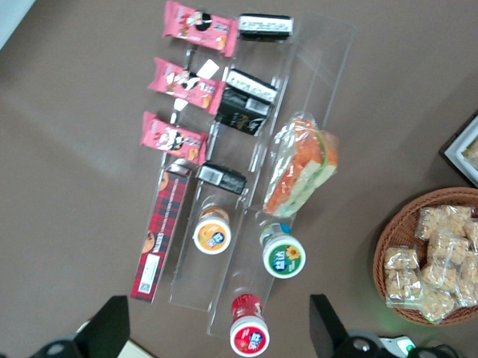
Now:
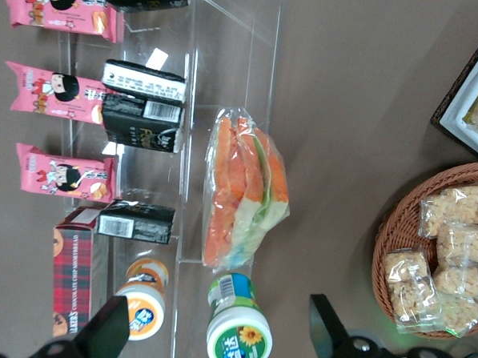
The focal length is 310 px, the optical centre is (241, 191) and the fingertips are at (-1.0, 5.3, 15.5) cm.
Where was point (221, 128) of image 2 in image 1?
[296, 122]
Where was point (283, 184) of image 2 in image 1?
[334, 158]
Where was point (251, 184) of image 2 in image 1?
[315, 154]
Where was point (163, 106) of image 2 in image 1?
[258, 103]
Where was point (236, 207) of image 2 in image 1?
[304, 166]
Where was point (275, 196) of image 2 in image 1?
[329, 162]
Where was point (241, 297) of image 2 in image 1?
[287, 233]
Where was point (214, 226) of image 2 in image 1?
[284, 179]
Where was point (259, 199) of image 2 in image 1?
[320, 162]
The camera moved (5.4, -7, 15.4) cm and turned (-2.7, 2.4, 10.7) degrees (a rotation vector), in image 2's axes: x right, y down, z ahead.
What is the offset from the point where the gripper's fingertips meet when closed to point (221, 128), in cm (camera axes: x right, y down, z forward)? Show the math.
Same point in image 1: (296, 122)
Lens distortion: small
With the camera's turn undone = (296, 122) rotated by (2.7, -2.4, -10.7) degrees = (268, 99)
Disparity in x = 268 - 221 = 47 px
Pixels from centre = 268 - 241 = 27 px
Depth = (focal length * move right - pixels from centre * move ahead) / disparity = (310 * 5.4 - 27 * 15.4) / 47 = (1674 - 415.8) / 47 = 1258.2 / 47 = 26.8 cm
Right of the camera = (x - centre x) * depth / focal length = (221 - 241) * 26.8 / 310 = -1.7 cm
Down from the camera = (y - centre y) * depth / focal length = (128 - 191) * 26.8 / 310 = -5.4 cm
From the fingertips = (right, down, depth) - fingertips = (-1.7, -5.4, 26.8) - (-1.0, 5.3, 15.5) = (-0.7, -10.7, 11.3) cm
Is that point where the fingertips would close? no
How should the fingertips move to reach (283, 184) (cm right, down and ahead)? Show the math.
Same point in image 1: (334, 158)
Lens distortion: small
With the camera's turn undone = (334, 158) rotated by (2.7, -2.4, -10.7) degrees = (312, 128)
Disparity in y = 128 - 184 = -56 px
Pixels from centre = 128 - 191 = -63 px
Depth = (focal length * move down - pixels from centre * move ahead) / disparity = (310 * (-7) - (-63) * 15.4) / (-56) = (-2170 - (-970.2)) / (-56) = -1199.8 / (-56) = 21.4 cm
Right of the camera = (x - centre x) * depth / focal length = (283 - 241) * 21.4 / 310 = 2.9 cm
Down from the camera = (y - centre y) * depth / focal length = (184 - 191) * 21.4 / 310 = -0.5 cm
From the fingertips = (right, down, depth) - fingertips = (2.9, -0.5, 21.4) - (-1.0, 5.3, 15.5) = (3.9, -5.8, 5.9) cm
Is that point where the fingertips would close? no
